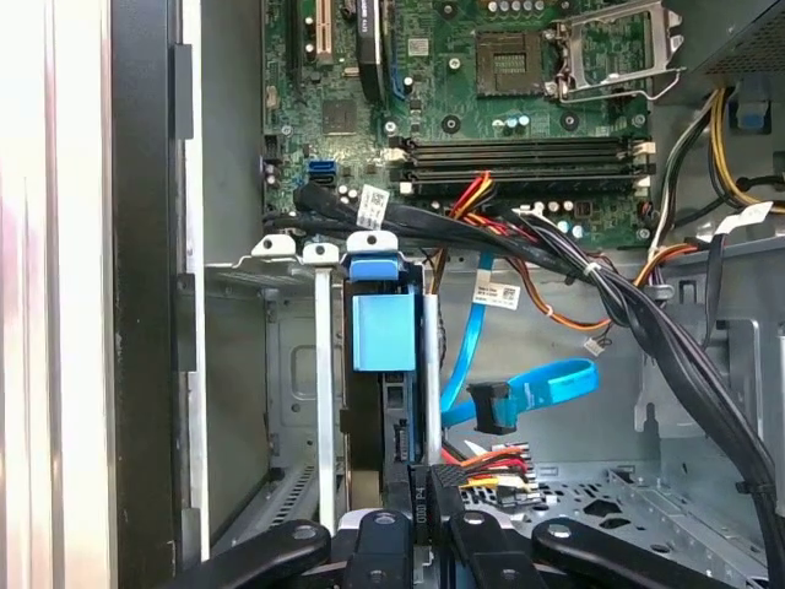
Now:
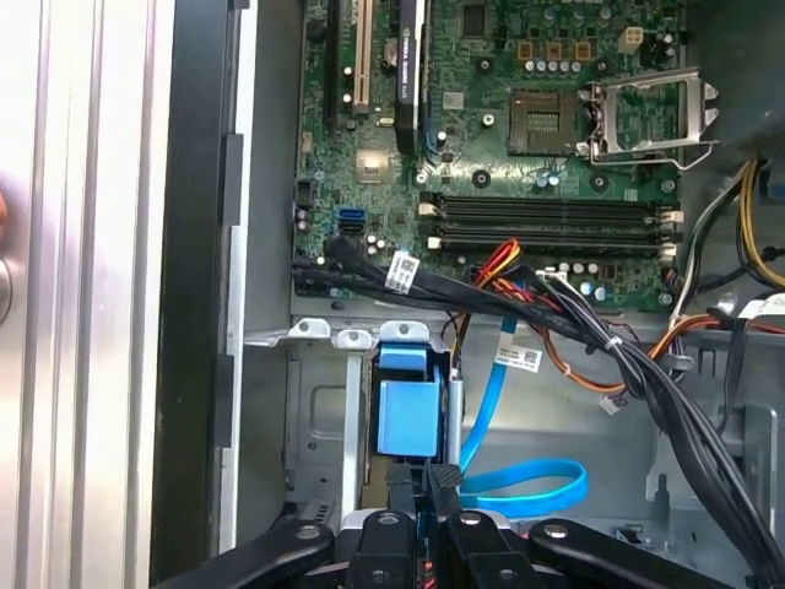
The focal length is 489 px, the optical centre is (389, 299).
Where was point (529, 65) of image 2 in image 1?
[492, 6]
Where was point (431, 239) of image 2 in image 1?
[402, 185]
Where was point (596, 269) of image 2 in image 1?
[572, 206]
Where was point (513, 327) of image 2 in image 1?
[490, 262]
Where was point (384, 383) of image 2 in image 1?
[356, 297]
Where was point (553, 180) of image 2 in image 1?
[524, 120]
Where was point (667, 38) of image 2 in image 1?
out of view
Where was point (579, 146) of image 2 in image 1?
[547, 85]
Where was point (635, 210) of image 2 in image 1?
[608, 145]
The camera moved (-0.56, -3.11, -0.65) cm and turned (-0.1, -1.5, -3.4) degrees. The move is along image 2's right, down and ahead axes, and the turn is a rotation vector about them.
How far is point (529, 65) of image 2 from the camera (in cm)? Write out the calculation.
Match in image 1: (492, 6)
Lens distortion: small
Without the rotation = (492, 6) rotated by (0.1, 1.5, 3.4) degrees = (523, 10)
Disparity in y = 10 - 65 = -55 px
Pixels from centre = 10 - 299 = -289 px
Depth = (focal length * move down - pixels from centre * move ahead) / disparity = (489 * (-3.11) - (-289) * (-0.65)) / (-55) = (-1520.79 - 187.85) / (-55) = -1708.64 / (-55) = 31.1 cm
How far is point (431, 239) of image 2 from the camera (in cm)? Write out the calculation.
Match in image 1: (402, 185)
Lens distortion: small
Without the rotation = (402, 185) rotated by (0.1, 1.5, 3.4) degrees = (422, 185)
Disparity in y = 185 - 239 = -54 px
Pixels from centre = 185 - 299 = -114 px
Depth = (focal length * move down - pixels from centre * move ahead) / disparity = (489 * (-3.11) - (-114) * (-0.65)) / (-54) = (-1520.79 - 74.1) / (-54) = -1594.89 / (-54) = 29.5 cm
